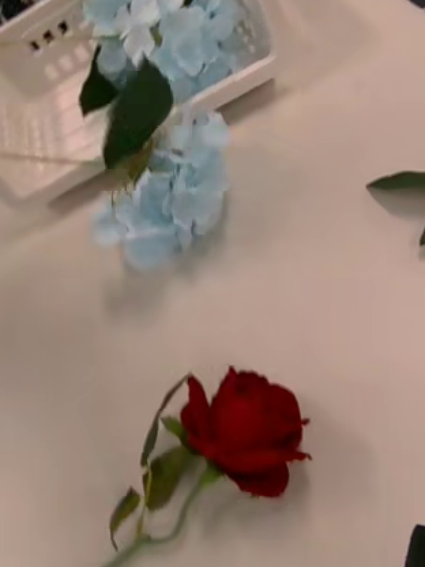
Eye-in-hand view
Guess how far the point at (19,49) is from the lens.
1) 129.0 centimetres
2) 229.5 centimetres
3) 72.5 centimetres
3

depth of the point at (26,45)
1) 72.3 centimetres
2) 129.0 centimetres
1

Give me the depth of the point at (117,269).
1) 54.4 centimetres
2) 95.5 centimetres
1

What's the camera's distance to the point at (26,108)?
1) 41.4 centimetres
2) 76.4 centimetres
2

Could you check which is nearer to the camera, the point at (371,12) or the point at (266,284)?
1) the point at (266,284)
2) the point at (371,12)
1

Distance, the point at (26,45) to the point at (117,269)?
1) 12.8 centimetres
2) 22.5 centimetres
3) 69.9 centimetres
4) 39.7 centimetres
4

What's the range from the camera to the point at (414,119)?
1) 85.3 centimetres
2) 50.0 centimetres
2

